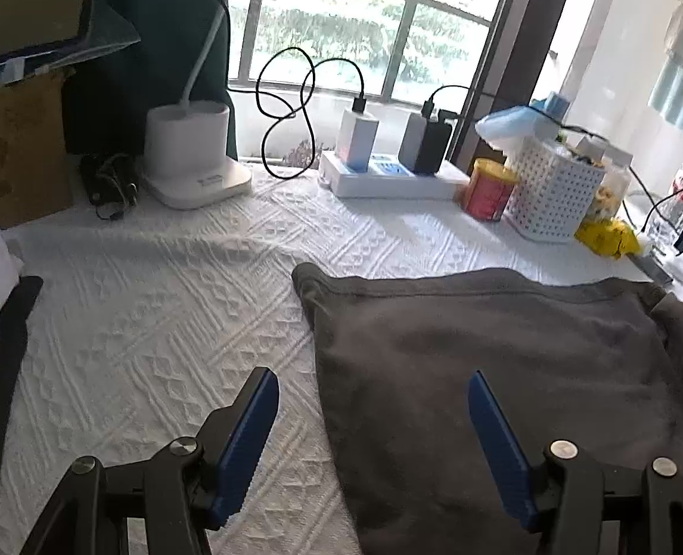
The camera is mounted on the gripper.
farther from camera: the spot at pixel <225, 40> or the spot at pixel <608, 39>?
The spot at pixel <608, 39>
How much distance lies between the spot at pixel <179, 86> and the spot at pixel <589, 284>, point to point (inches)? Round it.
19 inches
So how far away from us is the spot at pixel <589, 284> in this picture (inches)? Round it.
13 inches
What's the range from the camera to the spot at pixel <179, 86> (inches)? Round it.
12 inches
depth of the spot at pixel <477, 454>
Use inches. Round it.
7 inches
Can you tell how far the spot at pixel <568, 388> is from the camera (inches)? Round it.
9 inches
